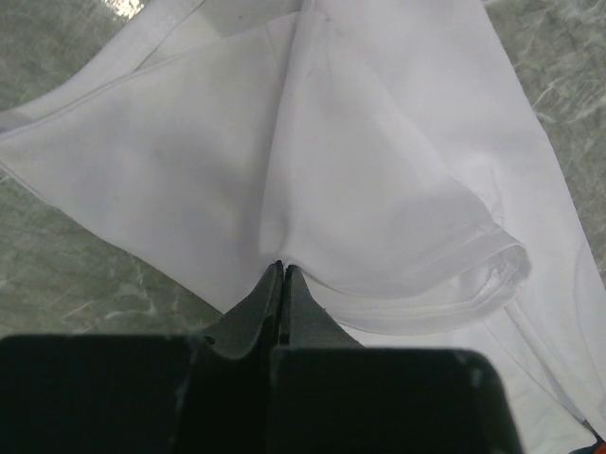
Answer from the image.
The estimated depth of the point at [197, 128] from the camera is 17 cm.
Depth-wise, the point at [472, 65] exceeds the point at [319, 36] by 4 cm.
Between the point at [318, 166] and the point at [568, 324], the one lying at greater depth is the point at [568, 324].
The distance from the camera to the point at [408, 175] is 22 cm.
